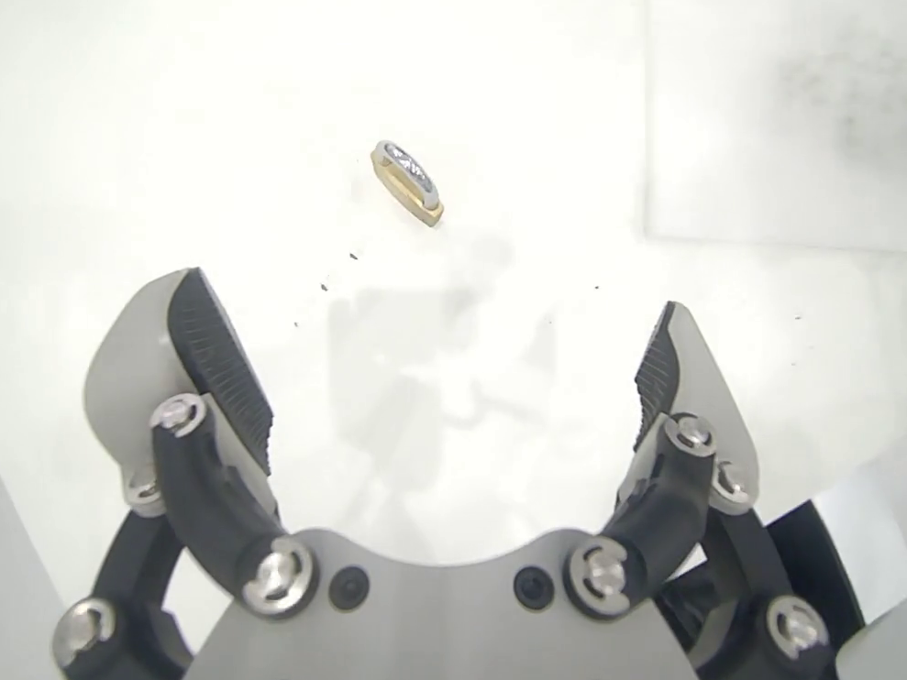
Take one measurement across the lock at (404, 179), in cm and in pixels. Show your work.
Physical size ≈ 5.0 cm
Opposite edges: (374, 148), (441, 216)
Size in the image = √((441 - 374)² + (216 - 148)²) = 95 px
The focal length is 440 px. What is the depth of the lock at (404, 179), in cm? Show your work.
Depth = focal length · physical size / size in the image = 440 · 5.0 / 95 = 23.2 cm
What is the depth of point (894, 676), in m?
0.281
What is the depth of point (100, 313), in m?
0.237
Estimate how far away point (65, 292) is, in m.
0.236
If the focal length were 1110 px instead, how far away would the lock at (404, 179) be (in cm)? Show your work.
Depth = focal length · physical size / size in the image = 1110 · 5.0 / 95 = 58.4 cm
